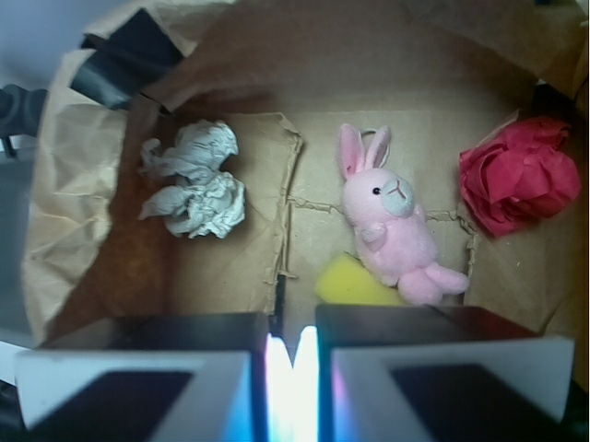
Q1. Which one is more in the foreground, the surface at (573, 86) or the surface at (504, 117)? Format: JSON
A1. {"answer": "surface at (573, 86)"}

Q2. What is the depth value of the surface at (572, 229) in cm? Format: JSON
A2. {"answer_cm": 16.2}

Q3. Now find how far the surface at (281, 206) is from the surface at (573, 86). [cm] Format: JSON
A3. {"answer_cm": 15.7}

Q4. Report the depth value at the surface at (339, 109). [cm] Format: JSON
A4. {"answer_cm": 19.4}

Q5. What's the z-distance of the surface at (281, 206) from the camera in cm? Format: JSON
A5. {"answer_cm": 19.3}

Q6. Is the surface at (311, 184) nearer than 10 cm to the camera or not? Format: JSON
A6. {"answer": false}

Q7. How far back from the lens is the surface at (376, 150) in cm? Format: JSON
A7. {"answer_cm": 18.0}

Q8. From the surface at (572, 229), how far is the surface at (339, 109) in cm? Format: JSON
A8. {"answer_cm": 15.7}

